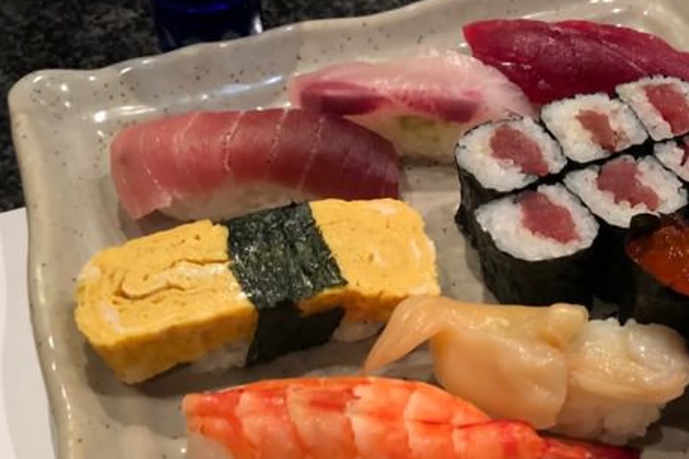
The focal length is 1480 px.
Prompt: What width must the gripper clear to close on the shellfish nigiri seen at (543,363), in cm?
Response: 2.5

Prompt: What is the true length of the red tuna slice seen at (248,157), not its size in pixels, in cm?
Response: 6.6

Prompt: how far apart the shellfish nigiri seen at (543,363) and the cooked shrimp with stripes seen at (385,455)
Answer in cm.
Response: 3.8

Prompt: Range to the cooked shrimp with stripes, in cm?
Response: 28.4

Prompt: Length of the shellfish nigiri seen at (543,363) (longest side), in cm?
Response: 6.3

